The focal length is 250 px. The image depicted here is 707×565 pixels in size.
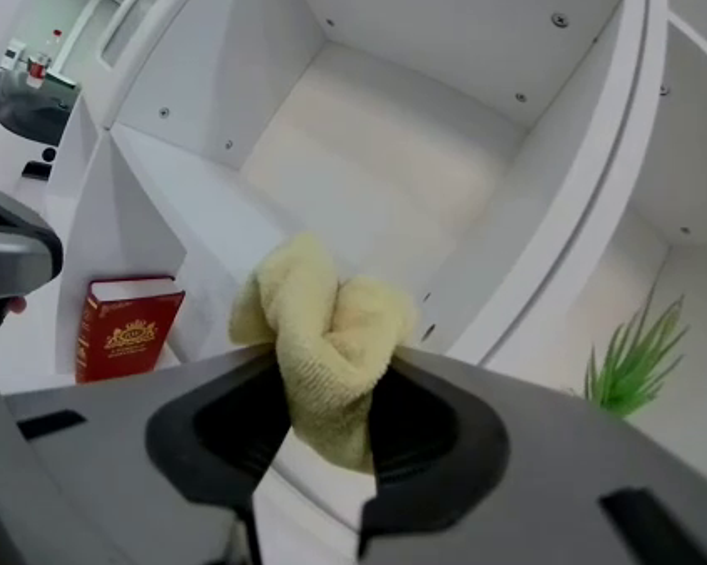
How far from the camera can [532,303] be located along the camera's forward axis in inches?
4.06

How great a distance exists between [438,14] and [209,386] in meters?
0.350

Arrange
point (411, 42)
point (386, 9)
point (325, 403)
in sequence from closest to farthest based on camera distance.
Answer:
point (325, 403)
point (386, 9)
point (411, 42)

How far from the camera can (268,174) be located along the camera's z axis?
0.395 m

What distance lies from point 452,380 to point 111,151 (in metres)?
0.391

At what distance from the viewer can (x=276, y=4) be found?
0.679 ft

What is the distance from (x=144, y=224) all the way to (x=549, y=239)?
472mm

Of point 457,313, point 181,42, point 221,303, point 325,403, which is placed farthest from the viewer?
point 221,303

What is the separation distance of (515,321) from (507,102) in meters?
0.309

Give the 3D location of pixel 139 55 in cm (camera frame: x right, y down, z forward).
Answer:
(-23.7, -23.4, 14.7)

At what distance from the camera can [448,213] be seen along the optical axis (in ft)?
1.057

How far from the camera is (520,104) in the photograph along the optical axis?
23.4 centimetres

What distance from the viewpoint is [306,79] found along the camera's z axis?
34.7 cm

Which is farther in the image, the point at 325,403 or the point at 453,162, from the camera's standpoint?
the point at 453,162

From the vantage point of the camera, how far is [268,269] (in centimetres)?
10.7

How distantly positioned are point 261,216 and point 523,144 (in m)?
0.360

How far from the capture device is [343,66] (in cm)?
32.5

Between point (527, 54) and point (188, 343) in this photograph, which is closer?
point (527, 54)

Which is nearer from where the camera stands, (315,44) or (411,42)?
(411,42)

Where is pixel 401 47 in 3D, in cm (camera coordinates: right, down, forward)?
(7.6, -32.3, 25.6)

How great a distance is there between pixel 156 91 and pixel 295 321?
0.333m

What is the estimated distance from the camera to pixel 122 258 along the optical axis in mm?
318

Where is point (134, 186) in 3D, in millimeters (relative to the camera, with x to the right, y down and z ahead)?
(-304, -118, 259)
